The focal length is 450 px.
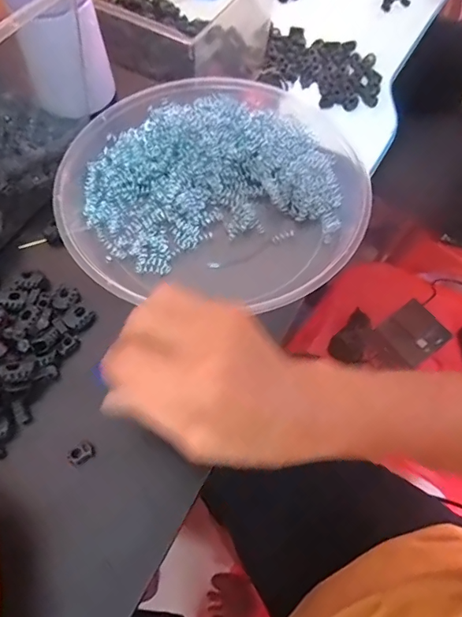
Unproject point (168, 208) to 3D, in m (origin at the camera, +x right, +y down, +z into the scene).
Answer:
(-0.051, -0.081, 0.369)

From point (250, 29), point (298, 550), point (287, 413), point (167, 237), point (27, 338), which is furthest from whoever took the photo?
point (250, 29)

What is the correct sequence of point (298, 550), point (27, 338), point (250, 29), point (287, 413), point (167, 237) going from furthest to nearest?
point (250, 29) → point (298, 550) → point (167, 237) → point (27, 338) → point (287, 413)

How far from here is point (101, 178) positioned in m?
0.376

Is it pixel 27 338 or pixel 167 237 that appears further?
pixel 167 237

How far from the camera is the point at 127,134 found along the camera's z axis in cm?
38.4

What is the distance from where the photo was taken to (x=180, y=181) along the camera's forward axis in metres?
0.377

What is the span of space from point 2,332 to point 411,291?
1.779 feet

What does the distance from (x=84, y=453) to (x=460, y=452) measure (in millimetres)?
235

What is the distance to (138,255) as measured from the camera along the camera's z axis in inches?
13.83

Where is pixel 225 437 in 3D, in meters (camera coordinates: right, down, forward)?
(-0.003, 0.062, 0.218)

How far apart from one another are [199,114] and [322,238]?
152mm

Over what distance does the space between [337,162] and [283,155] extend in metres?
0.046

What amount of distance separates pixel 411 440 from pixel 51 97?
1.319 ft

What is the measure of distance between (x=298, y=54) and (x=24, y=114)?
0.394 m

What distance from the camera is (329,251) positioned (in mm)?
358

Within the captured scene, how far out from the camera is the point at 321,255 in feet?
1.181

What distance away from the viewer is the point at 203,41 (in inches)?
22.85

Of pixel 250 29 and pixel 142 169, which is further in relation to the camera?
pixel 250 29

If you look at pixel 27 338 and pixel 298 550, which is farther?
pixel 298 550

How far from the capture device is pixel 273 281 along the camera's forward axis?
1.216 feet

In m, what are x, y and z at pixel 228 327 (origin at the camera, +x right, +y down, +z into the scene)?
(-0.001, 0.010, 0.228)

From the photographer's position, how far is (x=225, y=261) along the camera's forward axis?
0.372 m
